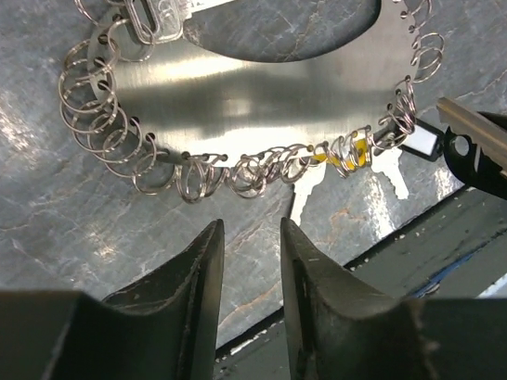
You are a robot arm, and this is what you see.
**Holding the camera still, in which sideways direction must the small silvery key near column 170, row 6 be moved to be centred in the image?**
Right.

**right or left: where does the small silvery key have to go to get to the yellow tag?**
Right.

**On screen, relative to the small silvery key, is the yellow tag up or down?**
Down.

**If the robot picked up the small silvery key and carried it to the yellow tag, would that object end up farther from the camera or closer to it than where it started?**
Farther.

